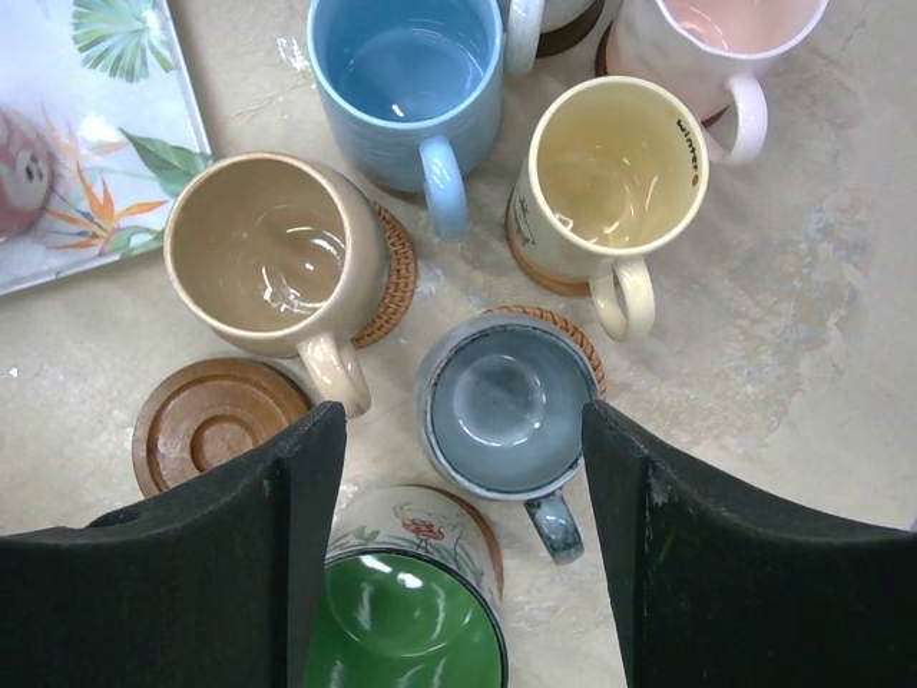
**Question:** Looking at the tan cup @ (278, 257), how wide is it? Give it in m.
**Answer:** 0.102

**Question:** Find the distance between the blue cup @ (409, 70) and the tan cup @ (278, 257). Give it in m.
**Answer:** 0.136

